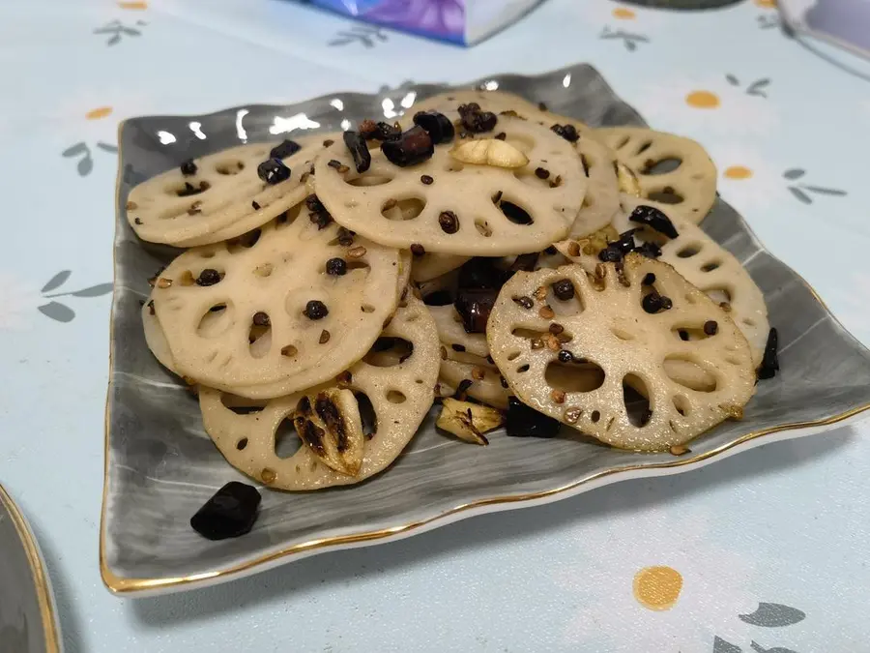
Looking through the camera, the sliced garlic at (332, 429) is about 22.3 cm away.
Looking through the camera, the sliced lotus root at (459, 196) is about 24.6 cm away.
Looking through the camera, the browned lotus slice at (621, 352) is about 23.2 cm away.
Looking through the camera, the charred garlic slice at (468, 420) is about 23.2 cm away.
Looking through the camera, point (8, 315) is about 27.5 cm away.
